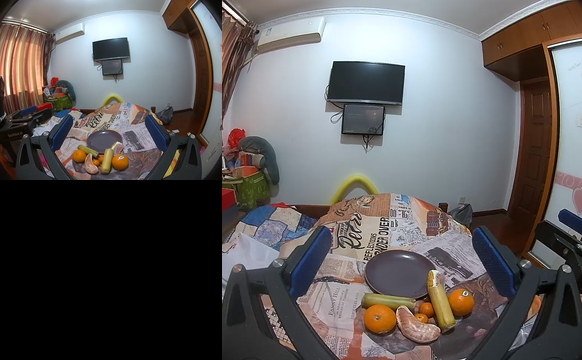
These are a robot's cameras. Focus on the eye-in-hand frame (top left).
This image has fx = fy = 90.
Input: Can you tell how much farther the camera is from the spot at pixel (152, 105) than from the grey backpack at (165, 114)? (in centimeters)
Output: 37 cm.
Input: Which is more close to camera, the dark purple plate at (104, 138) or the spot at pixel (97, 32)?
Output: The dark purple plate at (104, 138).
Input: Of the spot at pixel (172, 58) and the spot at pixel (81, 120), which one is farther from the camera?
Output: The spot at pixel (172, 58).
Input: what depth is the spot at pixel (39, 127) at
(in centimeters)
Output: 70 cm.
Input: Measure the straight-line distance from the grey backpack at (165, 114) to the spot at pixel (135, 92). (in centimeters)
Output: 75 cm.
